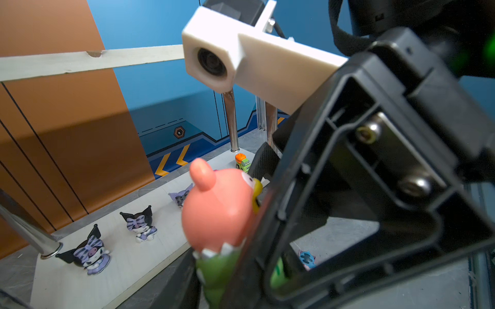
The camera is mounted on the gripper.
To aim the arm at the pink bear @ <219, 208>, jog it 1cm to the left and 4cm up.
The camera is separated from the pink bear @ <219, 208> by 7cm.
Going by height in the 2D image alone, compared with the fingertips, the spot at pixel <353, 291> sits lower.
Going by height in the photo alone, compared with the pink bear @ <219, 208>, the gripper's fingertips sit lower.
